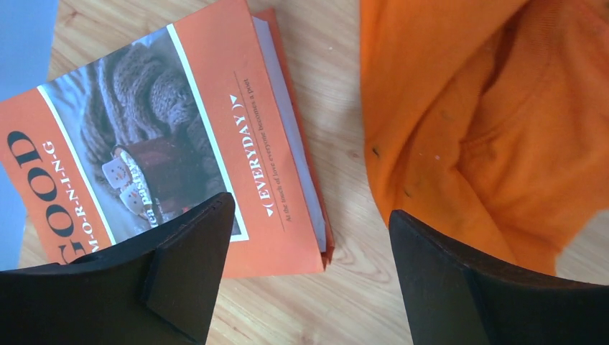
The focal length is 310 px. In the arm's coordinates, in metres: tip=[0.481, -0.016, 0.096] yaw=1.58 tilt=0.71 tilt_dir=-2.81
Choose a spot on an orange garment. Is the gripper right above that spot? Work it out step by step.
Orange garment: at (488, 108)
Going straight down, the gripper lands at: (338, 182)
Error right in the picture ≈ 0.080 m
Error up in the picture ≈ 0.051 m
Picture right, in the arm's axes = (cos(yaw), sin(yaw)) = (cos(1.58), sin(1.58)) = (-0.009, 1.000)
Picture up, in the arm's axes = (-sin(yaw), cos(yaw)) = (-1.000, -0.009)
Move = error right * picture right + error up * picture up = 0.080 * (-0.009, 1.000) + 0.051 * (-1.000, -0.009) = (-0.052, 0.080) m
Goal = tip + move = (0.481, -0.016) + (-0.052, 0.080) = (0.429, 0.064) m
Distance to move = sqrt((-0.052)^2 + 0.080^2) = 0.095 m
Lined up (within 0.02 m)? 0.095 >= 0.02, so no
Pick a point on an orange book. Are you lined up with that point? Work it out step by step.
Orange book: at (179, 144)
Going straight down, the gripper lands at: (338, 182)
Error right in the picture ≈ -0.104 m
Error up in the picture ≈ 0.026 m
Picture right, in the arm's axes = (cos(yaw), sin(yaw)) = (cos(1.58), sin(1.58)) = (-0.009, 1.000)
Picture up, in the arm's axes = (-sin(yaw), cos(yaw)) = (-1.000, -0.009)
Move = error right * picture right + error up * picture up = -0.104 * (-0.009, 1.000) + 0.026 * (-1.000, -0.009) = (-0.025, -0.104) m
Goal = tip + move = (0.481, -0.016) + (-0.025, -0.104) = (0.456, -0.120) m
Distance to move = sqrt((-0.025)^2 + (-0.104)^2) = 0.107 m
Lined up (within 0.02 m)? 0.107 >= 0.02, so no
